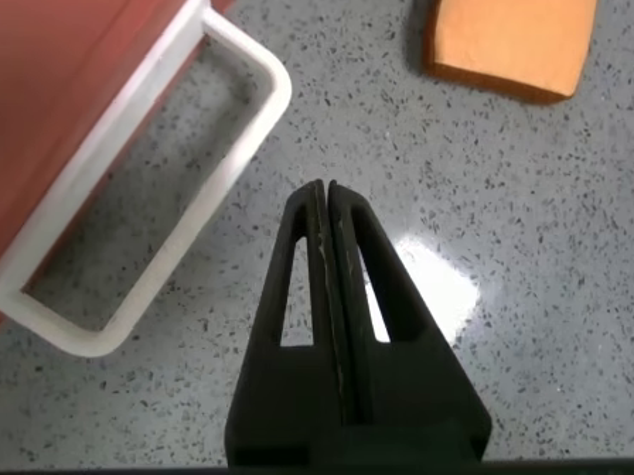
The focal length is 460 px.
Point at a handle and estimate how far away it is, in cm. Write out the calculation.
Location: (197, 21)
Opposite edges: (38, 334), (248, 35)
Apparent span = √((248 - 38)² + (334 - 35)²) = 365 px
Physical span ≈ 14.7 cm
Depth = focal length · physical span / apparent span = 460 · 14.7 / 365 = 18.5 cm
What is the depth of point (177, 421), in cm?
22.9
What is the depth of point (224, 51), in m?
0.231
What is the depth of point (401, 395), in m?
0.066
